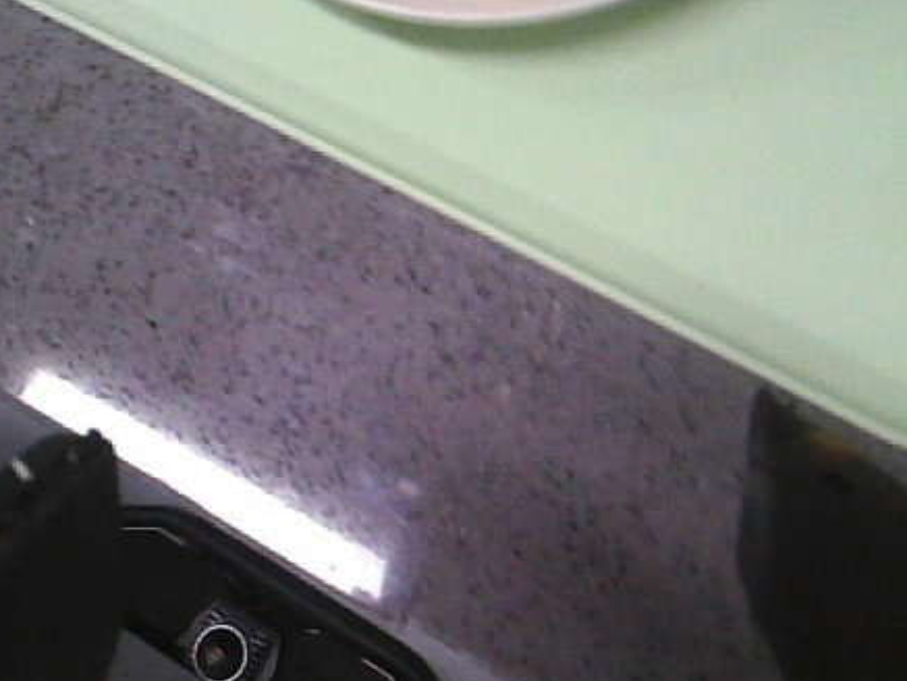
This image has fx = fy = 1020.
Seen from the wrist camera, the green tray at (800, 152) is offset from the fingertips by 11 centimeters to the right.
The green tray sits 30 centimeters from the camera.
